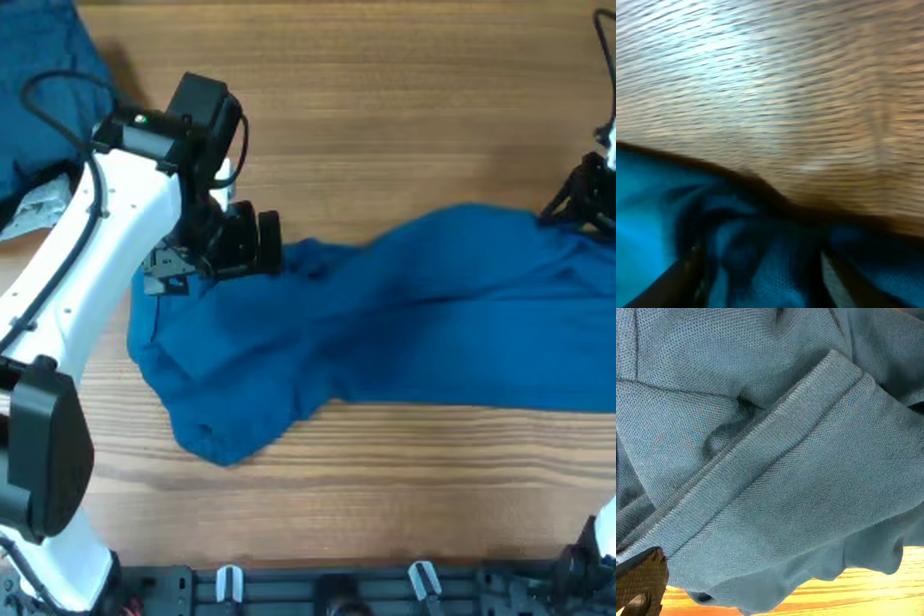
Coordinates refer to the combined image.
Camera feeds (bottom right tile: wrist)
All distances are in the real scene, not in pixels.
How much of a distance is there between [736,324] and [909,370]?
0.109 metres

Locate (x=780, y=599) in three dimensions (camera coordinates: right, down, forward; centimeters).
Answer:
(1.0, 12.7, 25.7)

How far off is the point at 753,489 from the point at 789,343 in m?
0.081

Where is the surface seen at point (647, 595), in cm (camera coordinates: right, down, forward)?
(-3.7, 4.0, 8.9)

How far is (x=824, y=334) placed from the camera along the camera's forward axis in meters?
0.149

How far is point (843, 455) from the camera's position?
16.2 centimetres

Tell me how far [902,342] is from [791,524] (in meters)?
0.129

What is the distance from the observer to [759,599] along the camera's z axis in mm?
242

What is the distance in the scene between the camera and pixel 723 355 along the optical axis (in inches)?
5.47

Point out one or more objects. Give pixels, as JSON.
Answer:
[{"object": "shirt", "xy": [787, 436]}]

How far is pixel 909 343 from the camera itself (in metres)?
0.160

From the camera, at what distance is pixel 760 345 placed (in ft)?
0.457

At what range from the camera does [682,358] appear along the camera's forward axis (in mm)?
136

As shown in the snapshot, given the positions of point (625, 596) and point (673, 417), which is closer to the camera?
point (625, 596)

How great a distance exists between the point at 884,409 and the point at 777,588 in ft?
0.595

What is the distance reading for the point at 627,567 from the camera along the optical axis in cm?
8.1

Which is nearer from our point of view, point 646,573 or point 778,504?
point 646,573

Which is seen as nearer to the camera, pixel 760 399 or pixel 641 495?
pixel 760 399
